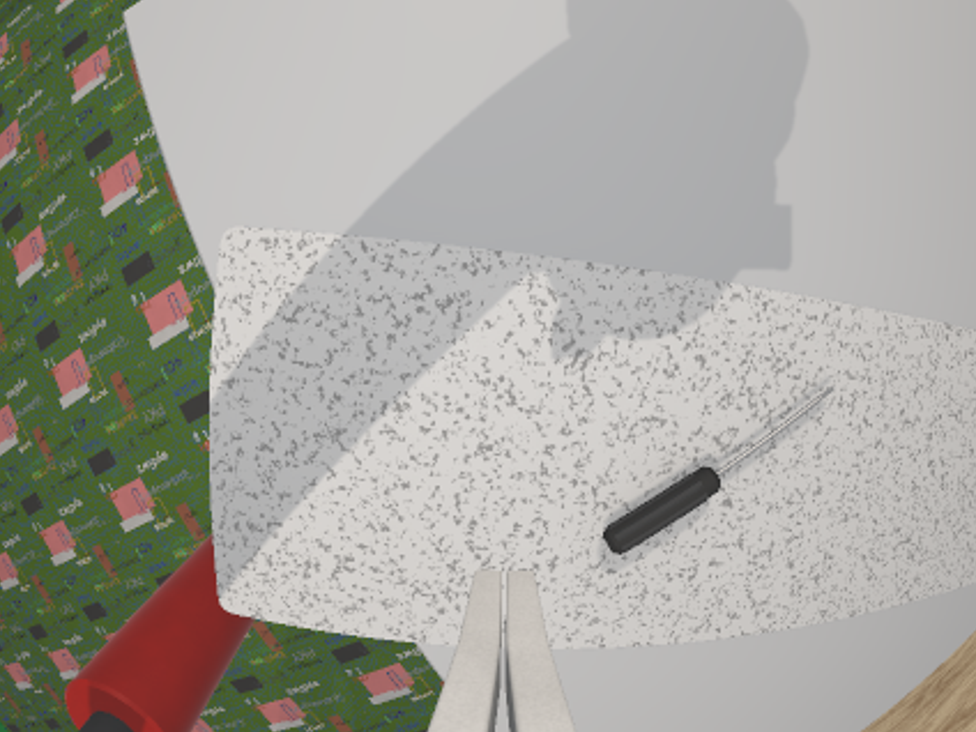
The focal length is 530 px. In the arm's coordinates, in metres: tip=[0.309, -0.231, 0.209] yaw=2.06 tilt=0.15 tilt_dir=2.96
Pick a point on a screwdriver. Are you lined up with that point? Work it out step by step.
Screwdriver: at (680, 498)
Going straight down, the gripper lands at: (480, 457)
Gap right in the picture ~ 0.095 m
Gap up in the picture ~ -0.019 m
Picture right, in the arm's axes = (cos(yaw), sin(yaw)) = (cos(2.06), sin(2.06)) = (-0.470, 0.883)
Picture up, in the arm's axes = (-sin(yaw), cos(yaw)) = (-0.883, -0.470)
Move = gap right * picture right + gap up * picture up = 0.095 * (-0.470, 0.883) + (-0.019) * (-0.883, -0.470) = (-0.028, 0.093) m
Goal = tip + move = (0.309, -0.231) + (-0.028, 0.093) = (0.281, -0.138) m
Length of the move = sqrt((-0.028)**2 + 0.093**2) = 0.097 m
Lined up (within 0.02 m)? 0.097 >= 0.02, so no
